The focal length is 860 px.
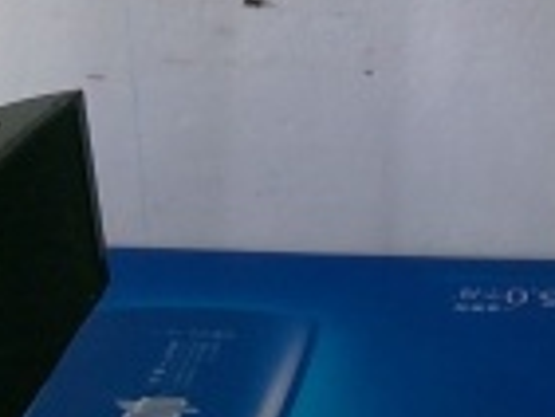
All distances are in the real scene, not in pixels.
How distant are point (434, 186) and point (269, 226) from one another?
0.188 ft

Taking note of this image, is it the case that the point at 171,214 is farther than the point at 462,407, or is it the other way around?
the point at 171,214

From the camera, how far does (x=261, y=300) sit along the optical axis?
10.45 inches

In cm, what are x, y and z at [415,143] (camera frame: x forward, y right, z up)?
(27.8, 4.5, 2.1)

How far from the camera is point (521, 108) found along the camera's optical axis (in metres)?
0.268

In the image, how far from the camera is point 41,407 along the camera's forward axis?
0.719ft

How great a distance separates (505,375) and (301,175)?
0.100 m

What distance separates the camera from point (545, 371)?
222 millimetres

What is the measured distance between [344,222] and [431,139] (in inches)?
1.61

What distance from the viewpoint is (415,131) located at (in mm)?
276

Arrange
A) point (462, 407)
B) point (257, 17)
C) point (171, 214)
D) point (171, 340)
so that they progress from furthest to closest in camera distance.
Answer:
point (171, 214), point (257, 17), point (171, 340), point (462, 407)

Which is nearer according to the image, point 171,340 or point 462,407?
point 462,407

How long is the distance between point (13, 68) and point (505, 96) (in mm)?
159

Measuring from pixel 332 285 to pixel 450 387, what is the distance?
0.064 m

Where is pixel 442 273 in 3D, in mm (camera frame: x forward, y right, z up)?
(277, 54, -21)

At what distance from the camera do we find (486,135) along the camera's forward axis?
0.273 m

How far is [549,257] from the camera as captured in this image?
0.285 metres

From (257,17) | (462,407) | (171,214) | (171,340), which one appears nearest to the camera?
(462,407)

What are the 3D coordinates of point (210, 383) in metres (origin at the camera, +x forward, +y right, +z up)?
(0.225, -0.015, -0.043)

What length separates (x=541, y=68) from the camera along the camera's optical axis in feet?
0.860

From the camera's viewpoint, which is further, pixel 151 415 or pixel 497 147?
pixel 497 147

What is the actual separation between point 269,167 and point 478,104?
72 mm

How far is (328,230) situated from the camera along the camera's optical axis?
29.3 cm
